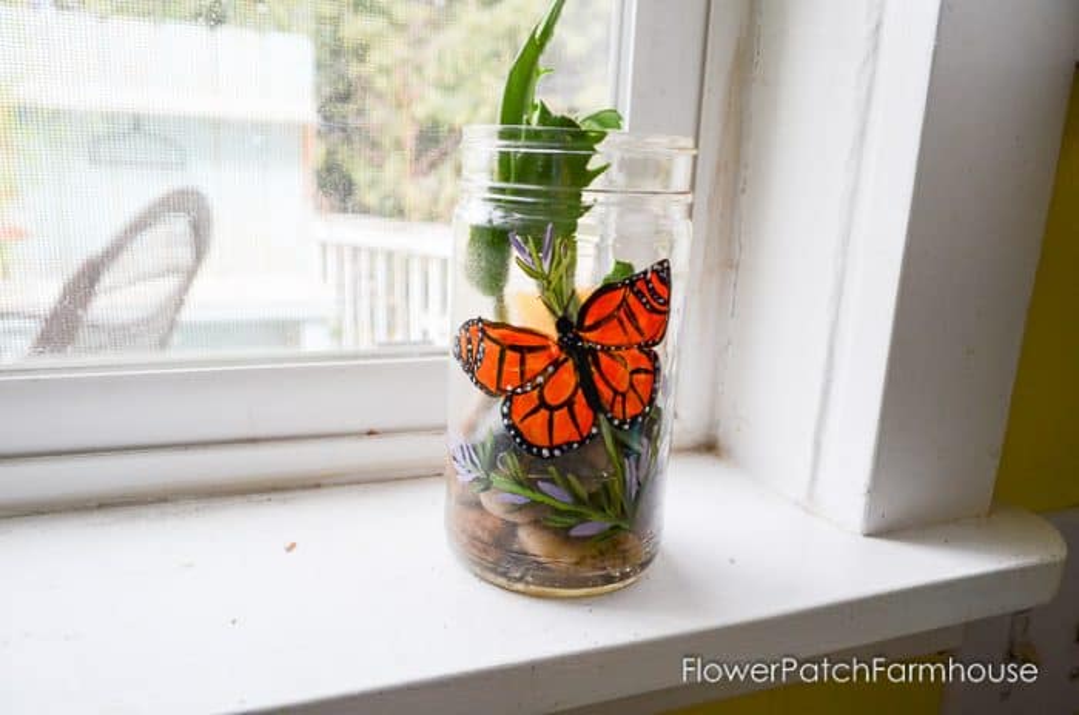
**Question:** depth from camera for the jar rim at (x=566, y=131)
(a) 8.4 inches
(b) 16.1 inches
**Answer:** (b) 16.1 inches

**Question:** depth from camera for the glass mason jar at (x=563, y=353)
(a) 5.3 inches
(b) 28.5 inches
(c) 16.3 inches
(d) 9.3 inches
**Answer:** (c) 16.3 inches

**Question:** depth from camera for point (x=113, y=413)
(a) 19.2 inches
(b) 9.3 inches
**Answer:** (a) 19.2 inches

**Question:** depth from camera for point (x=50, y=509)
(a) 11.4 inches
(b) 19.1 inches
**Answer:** (b) 19.1 inches

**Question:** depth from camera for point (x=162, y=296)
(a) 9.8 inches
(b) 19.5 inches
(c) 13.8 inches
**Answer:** (b) 19.5 inches

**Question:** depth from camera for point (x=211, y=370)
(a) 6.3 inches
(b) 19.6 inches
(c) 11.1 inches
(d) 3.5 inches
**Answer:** (b) 19.6 inches

